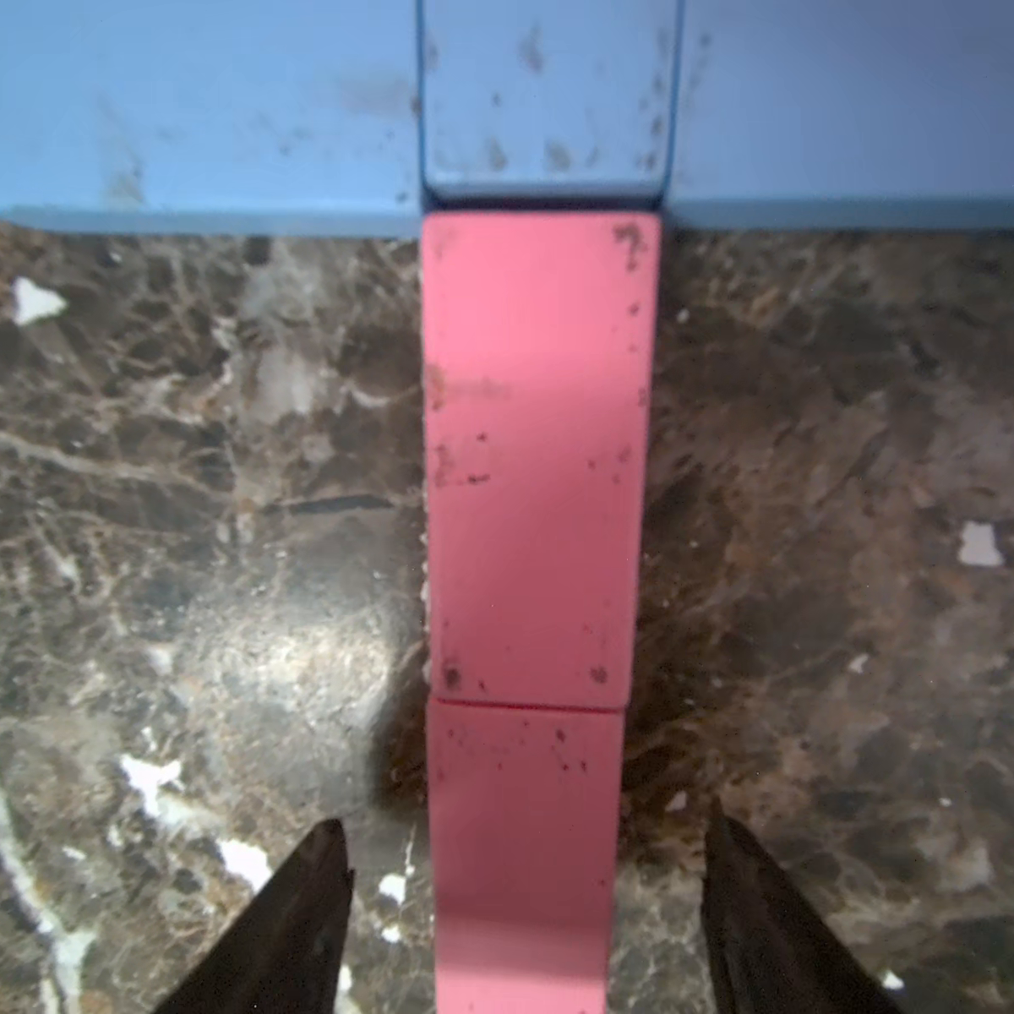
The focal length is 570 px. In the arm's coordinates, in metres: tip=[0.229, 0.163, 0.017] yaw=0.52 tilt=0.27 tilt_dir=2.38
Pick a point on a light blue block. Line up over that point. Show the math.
Light blue block: at (116, 114)
Going straight down, the gripper lands at: (525, 845)
Error right in the image ≈ -0.048 m
Error up in the image ≈ 0.099 m
Image right, in the arm's axes = (cos(yaw), sin(yaw)) = (cos(0.52), sin(0.52)) = (0.868, 0.497)
Image up, in the arm's axes = (-sin(yaw), cos(yaw)) = (-0.497, 0.868)
Move = error right × image right + error up × image up = -0.048 × (0.868, 0.497) + 0.099 × (-0.497, 0.868) = (-0.091, 0.062) m
New position = tip + move = (0.229, 0.163) + (-0.091, 0.062) = (0.138, 0.225) m
Distance to move = √((-0.091)² + 0.062²) = 0.110 m
Lined up to begin with (within 0.02 m)? 0.110 ≥ 0.02, so no
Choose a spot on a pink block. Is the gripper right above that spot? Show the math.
Pink block: at (538, 286)
Going straight down, the gripper lands at: (525, 845)
Error right in the image ≈ 0.002 m
Error up in the image ≈ 0.080 m
Image right, in the arm's axes = (cos(yaw), sin(yaw)) = (cos(0.52), sin(0.52)) = (0.868, 0.497)
Image up, in the arm's axes = (-sin(yaw), cos(yaw)) = (-0.497, 0.868)
Move = error right × image right + error up × image up = 0.002 × (0.868, 0.497) + 0.080 × (-0.497, 0.868) = (-0.038, 0.070) m
New position = tip + move = (0.229, 0.163) + (-0.038, 0.070) = (0.191, 0.233) m
Distance to move = √((-0.038)² + 0.070²) = 0.080 m
Lined up (within 0.02 m)? 0.080 ≥ 0.02, so no
